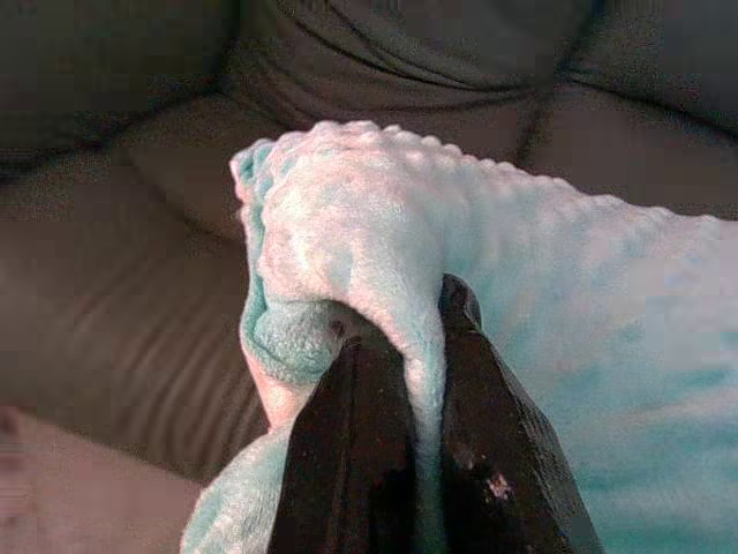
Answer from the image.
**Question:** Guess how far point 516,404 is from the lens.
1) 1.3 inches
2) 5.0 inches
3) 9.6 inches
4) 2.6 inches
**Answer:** 4)

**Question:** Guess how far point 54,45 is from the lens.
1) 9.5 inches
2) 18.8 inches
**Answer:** 2)

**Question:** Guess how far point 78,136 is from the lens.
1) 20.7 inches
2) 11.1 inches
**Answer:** 1)

